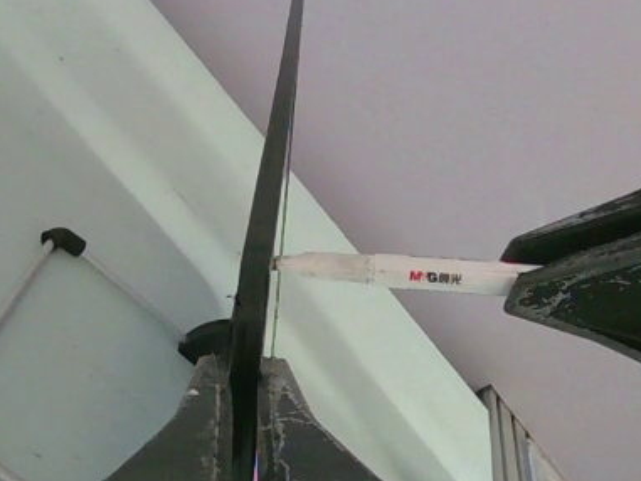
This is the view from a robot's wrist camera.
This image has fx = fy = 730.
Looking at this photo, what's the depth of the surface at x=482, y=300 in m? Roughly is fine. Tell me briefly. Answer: The distance from the camera to the surface at x=482, y=300 is 0.84 m.
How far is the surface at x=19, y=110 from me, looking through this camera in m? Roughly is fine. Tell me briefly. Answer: In camera coordinates, the surface at x=19, y=110 has a depth of 0.43 m.
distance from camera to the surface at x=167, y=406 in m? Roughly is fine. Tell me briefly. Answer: Relative to the camera, the surface at x=167, y=406 sits at a depth of 0.38 m.
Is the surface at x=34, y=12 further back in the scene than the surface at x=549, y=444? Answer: No
